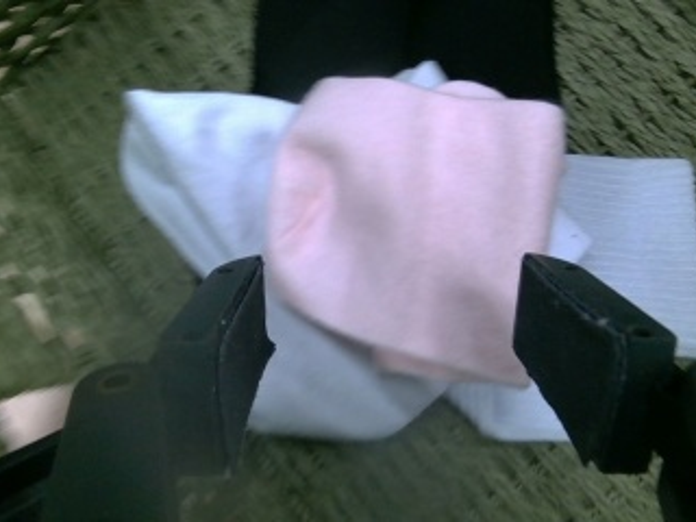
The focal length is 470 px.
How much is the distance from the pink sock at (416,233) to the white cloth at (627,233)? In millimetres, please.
79 mm

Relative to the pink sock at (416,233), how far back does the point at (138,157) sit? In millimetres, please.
41 mm

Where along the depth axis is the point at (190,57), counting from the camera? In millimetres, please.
202 mm

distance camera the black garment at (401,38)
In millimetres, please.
180 mm

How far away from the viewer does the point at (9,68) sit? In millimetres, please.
200 mm

